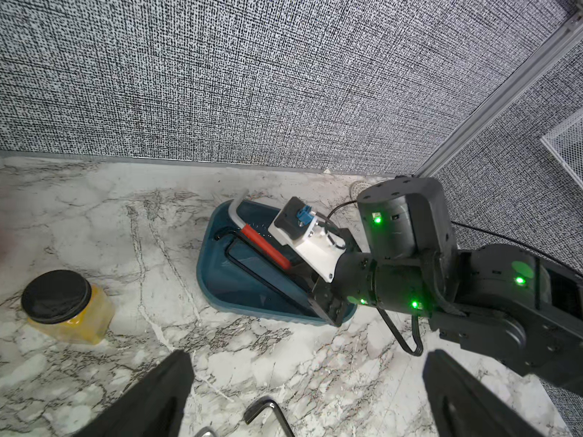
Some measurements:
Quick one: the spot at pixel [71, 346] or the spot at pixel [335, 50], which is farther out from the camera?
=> The spot at pixel [335, 50]
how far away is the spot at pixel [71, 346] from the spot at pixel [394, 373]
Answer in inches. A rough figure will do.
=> 18 in
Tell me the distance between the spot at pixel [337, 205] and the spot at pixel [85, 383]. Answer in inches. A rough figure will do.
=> 19 in
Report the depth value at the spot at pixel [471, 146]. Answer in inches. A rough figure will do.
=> 26 in
